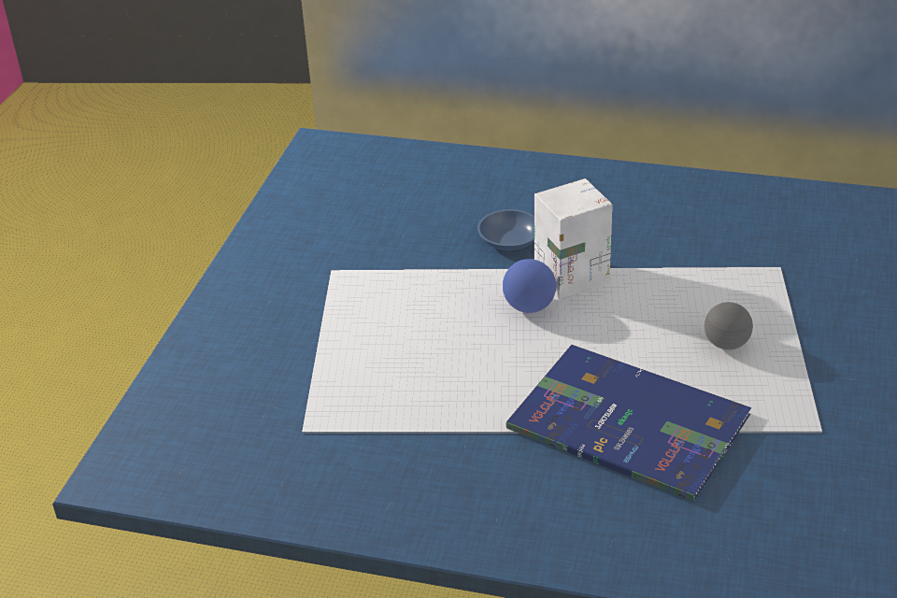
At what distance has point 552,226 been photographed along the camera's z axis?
1.678 meters

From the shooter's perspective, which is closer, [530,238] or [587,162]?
[530,238]

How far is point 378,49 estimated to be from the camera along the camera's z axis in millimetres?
2080

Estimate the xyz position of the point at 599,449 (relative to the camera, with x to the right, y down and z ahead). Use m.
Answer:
(0.164, 0.164, 1.498)

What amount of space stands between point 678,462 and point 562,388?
0.565ft

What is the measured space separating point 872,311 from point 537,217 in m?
0.426

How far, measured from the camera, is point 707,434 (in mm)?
1511

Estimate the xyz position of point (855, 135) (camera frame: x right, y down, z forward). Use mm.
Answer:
(582, -233, 1968)

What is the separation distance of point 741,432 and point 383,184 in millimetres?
676

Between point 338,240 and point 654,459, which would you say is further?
point 338,240

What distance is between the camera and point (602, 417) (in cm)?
153.9

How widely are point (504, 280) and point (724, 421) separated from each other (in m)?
0.329

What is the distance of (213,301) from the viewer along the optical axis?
5.766 feet

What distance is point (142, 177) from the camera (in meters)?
3.776

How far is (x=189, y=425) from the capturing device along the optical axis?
5.163 feet

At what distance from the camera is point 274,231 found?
1.877 meters

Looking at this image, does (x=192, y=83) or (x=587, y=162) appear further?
(x=192, y=83)

